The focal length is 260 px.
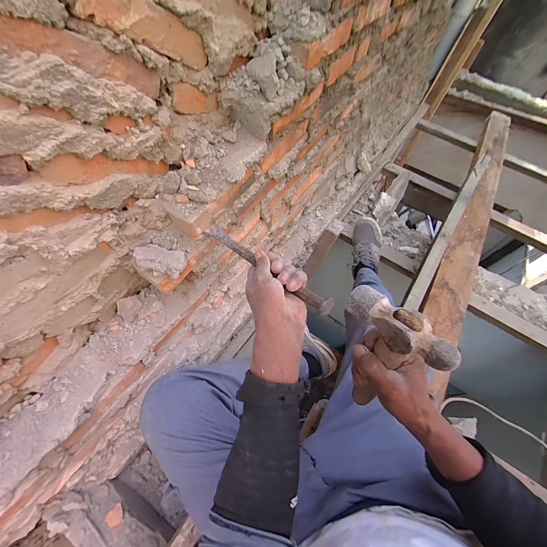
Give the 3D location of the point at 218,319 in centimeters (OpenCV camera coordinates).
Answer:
(-14.5, 12.2, 68.2)

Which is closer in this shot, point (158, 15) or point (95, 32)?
point (95, 32)

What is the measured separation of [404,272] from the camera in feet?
3.373

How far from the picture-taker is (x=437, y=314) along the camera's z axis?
2.471 ft

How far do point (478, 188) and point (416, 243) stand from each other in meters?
0.327

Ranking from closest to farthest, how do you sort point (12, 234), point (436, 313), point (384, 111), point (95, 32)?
1. point (95, 32)
2. point (12, 234)
3. point (436, 313)
4. point (384, 111)

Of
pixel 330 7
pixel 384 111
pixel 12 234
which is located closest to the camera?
pixel 12 234

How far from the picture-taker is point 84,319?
454mm

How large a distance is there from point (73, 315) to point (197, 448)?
1.023ft

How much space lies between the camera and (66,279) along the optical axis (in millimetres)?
389

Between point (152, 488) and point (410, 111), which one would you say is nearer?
point (152, 488)

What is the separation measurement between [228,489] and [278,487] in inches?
2.20

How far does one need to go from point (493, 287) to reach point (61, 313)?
1.353 m

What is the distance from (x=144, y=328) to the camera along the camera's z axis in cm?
51.4

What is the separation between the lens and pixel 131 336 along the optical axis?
50.3 centimetres

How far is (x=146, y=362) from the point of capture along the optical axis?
1.764 feet

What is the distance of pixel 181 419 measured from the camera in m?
0.467

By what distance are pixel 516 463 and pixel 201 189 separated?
1130mm

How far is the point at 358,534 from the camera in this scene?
331mm

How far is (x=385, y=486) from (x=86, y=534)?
1.924 feet

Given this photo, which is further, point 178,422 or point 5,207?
point 178,422

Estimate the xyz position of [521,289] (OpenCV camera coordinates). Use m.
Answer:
(0.957, 0.063, 0.994)

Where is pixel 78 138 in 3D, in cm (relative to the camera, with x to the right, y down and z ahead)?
(-23.5, -16.3, 31.1)
